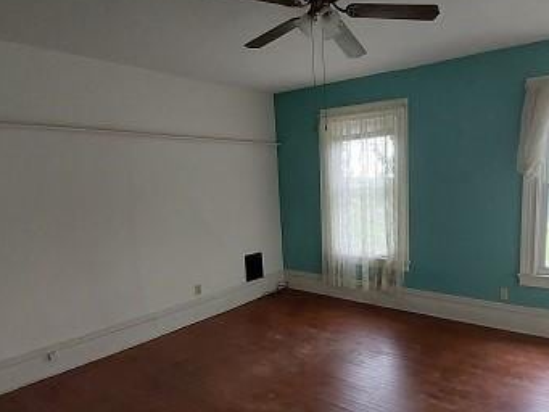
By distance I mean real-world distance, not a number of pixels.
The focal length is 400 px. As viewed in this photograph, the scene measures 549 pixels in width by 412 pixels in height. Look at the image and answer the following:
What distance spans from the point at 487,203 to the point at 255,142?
2.90m

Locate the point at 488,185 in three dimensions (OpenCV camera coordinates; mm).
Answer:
(2078, -197, 3550)

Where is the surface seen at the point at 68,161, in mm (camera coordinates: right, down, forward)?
(-1672, -348, 3806)

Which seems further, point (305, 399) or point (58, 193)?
point (58, 193)

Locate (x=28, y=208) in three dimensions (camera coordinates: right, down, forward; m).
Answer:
(-1.88, 0.05, 3.59)

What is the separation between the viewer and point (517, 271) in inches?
133

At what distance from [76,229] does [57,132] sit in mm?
814

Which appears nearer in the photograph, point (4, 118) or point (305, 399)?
point (305, 399)

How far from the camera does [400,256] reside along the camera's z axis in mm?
4256

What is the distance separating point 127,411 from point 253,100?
12.1 feet

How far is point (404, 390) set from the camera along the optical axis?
2712 millimetres

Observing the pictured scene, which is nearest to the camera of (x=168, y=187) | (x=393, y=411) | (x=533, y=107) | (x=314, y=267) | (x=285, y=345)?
(x=393, y=411)

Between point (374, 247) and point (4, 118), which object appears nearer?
point (4, 118)

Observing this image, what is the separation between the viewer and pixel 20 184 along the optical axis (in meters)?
3.56

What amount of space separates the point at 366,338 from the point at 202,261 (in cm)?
207

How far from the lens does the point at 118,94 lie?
4.11 meters

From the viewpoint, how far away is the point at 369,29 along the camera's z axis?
3090 mm

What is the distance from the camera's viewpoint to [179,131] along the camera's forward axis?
4.53 m

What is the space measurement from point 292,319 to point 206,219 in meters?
1.50

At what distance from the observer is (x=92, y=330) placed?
390 cm

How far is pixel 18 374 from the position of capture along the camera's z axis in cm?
348

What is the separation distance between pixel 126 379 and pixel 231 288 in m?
1.75

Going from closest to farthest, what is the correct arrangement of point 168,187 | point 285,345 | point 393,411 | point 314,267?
point 393,411, point 285,345, point 168,187, point 314,267
